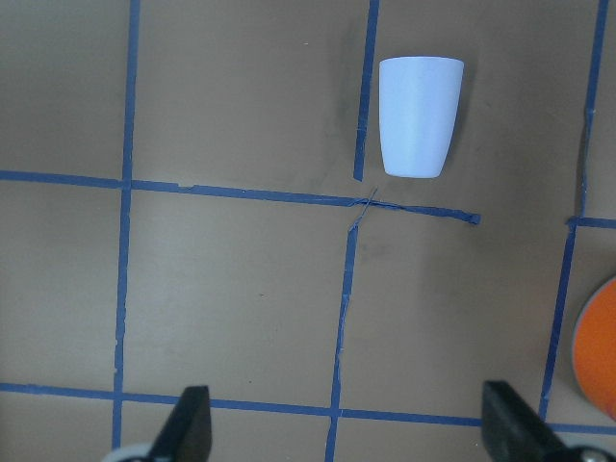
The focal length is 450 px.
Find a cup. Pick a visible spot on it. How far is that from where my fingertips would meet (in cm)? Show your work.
Where the fingertips would meet: at (343, 393), depth ≈ 16.0 cm
Cup: at (418, 86), depth ≈ 39.8 cm
Ahead = object depth - fingertip depth = 39.8 - 16.0 = 23.8 cm
Right of the fingertips ≈ 8.5 cm
Down from the fingertips ≈ -18.8 cm
Distance = √(ahead² + right² + down²) = √(23.8² + 8.5² + (-18.8)²) = 31.5 cm
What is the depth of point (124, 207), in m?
0.475
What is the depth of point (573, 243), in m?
0.484
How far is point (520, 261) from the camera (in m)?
0.486
